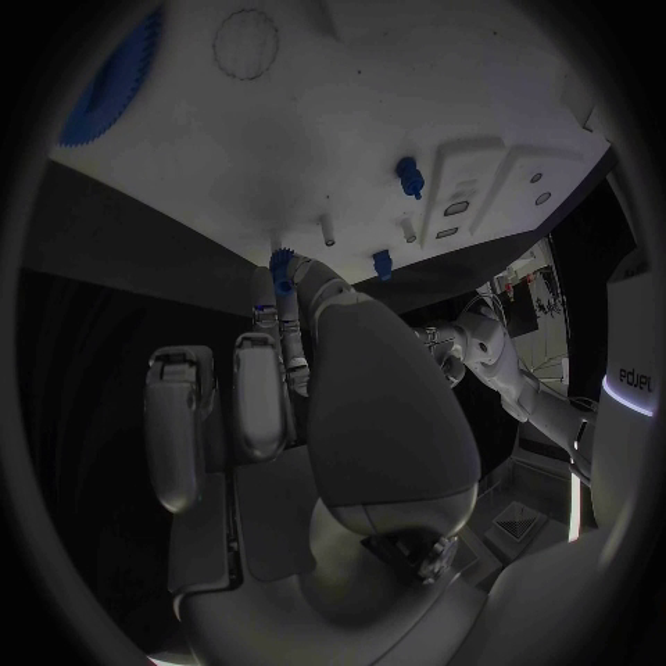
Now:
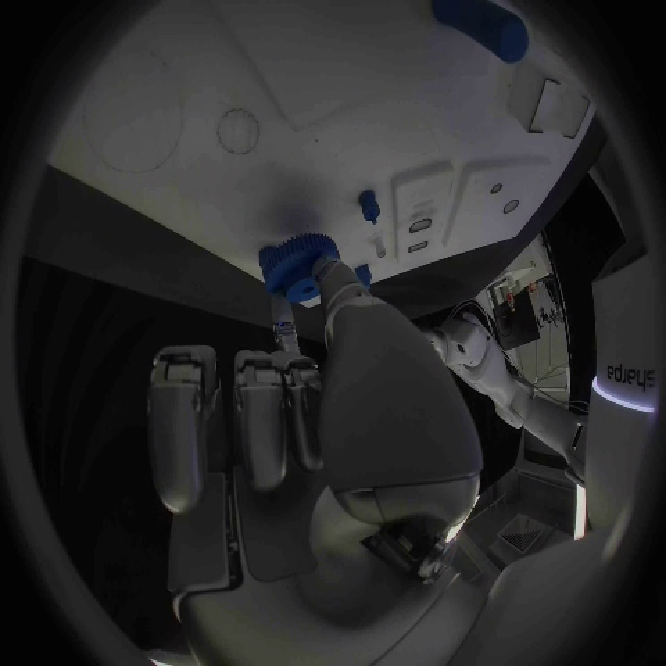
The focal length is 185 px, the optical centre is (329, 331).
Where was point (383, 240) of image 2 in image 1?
[412, 223]
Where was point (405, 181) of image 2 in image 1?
[455, 152]
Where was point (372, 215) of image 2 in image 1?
[415, 189]
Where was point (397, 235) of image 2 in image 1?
[429, 217]
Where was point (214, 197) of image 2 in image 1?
[203, 151]
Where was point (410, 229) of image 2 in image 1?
[445, 212]
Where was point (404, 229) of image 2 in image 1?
[439, 211]
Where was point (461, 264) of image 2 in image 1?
[479, 253]
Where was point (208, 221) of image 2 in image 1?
[195, 188]
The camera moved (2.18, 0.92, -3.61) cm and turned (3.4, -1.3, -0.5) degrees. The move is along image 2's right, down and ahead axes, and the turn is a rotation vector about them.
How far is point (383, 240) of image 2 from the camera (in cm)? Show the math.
In image 1: (412, 223)
Lens distortion: too large to triangulate
Depth ≈ 19.1 cm
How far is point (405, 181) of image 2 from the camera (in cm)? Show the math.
In image 1: (455, 152)
Lens distortion: too large to triangulate
Depth ≈ 11.8 cm
